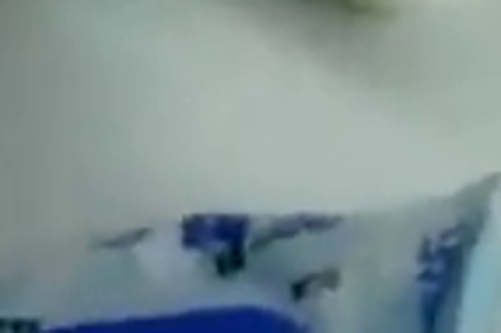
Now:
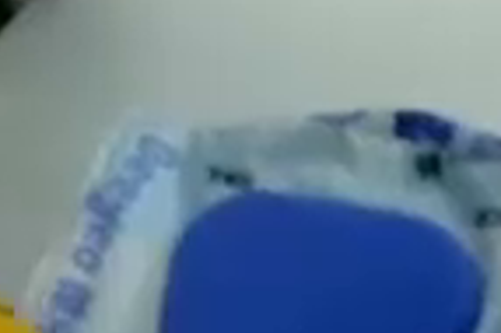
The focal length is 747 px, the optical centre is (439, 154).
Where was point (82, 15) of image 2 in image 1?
[27, 11]
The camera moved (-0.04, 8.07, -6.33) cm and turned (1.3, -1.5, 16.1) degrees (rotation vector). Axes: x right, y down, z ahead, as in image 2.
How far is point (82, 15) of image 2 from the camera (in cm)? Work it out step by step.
In image 1: (27, 11)
Lens distortion: too large to triangulate
Depth ≈ 42.2 cm
